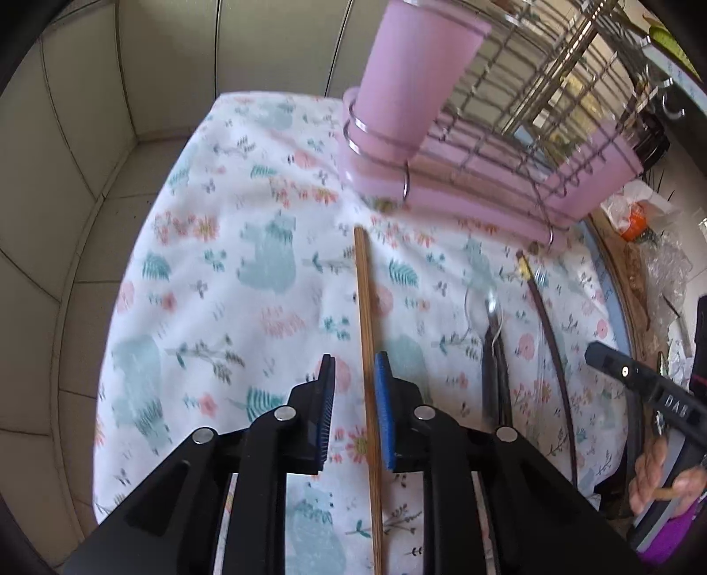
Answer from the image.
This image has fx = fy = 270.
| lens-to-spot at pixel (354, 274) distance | 182 millimeters |
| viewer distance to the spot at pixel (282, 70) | 645 millimeters |
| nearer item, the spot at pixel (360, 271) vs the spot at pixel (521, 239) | the spot at pixel (360, 271) |
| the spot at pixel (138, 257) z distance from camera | 139 millimeters |
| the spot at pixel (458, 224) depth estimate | 229 millimeters |
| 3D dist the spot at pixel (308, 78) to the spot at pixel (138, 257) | 890 millimeters |
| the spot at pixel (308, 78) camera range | 694 millimeters |
